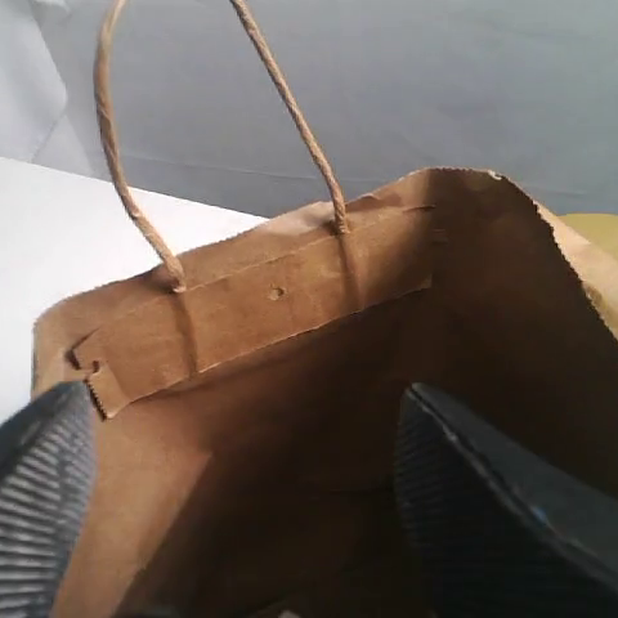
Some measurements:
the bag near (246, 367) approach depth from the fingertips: 14.7 cm
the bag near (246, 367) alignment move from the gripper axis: right by 0.5 cm / down by 5.9 cm
